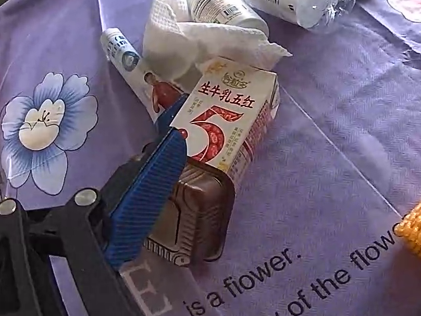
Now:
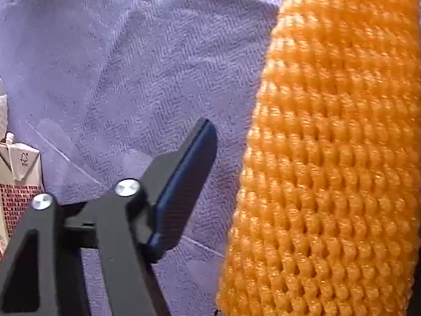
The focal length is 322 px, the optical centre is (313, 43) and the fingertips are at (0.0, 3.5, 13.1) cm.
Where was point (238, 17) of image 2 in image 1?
out of view
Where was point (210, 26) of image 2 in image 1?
out of view
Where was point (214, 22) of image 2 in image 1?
out of view
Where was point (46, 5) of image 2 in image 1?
[322, 22]
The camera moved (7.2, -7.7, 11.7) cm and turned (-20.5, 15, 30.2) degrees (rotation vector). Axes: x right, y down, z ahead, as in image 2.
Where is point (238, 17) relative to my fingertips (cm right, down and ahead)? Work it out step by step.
Match in image 1: out of view, so can't triangulate
Depth ≈ 14.3 cm
Right of the camera = (x - centre x) * depth / focal length = (238 - 313) * 14.3 / 322 = -3.3 cm
Down from the camera = (y - centre y) * depth / focal length = (17 - 43) * 14.3 / 322 = -1.2 cm
Offset = (right, down, depth) - fingertips = (-3.3, -1.2, 14.3) - (0.0, 3.5, 13.1) = (-3.3, -4.7, 1.2) cm
If I closed now, would that point be between the fingertips? no
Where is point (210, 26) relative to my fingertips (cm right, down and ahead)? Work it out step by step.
Match in image 1: out of view, so can't triangulate
Depth ≈ 14.2 cm
Right of the camera ≈ -4.7 cm
Down from the camera ≈ -0.8 cm
Offset = (right, down, depth) - fingertips = (-4.7, -0.8, 14.2) - (0.0, 3.5, 13.1) = (-4.7, -4.3, 1.1) cm
If I closed now, would that point be between the fingertips? no
